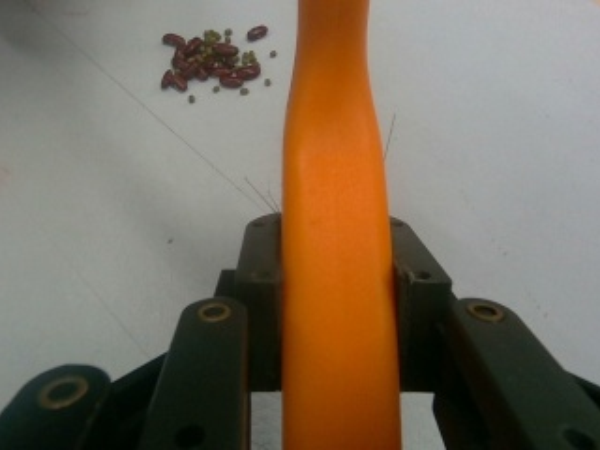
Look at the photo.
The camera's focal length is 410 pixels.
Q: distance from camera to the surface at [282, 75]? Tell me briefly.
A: Relative to the camera, the surface at [282, 75] sits at a depth of 270 mm.
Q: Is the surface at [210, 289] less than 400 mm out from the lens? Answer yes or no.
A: Yes
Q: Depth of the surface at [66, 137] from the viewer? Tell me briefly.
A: Relative to the camera, the surface at [66, 137] sits at a depth of 243 mm.
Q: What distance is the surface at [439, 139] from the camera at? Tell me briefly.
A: From the viewpoint of this photo, the surface at [439, 139] is 250 mm away.
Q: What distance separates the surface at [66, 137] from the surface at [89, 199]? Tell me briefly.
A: The surface at [66, 137] and the surface at [89, 199] sit about 49 mm from each other.
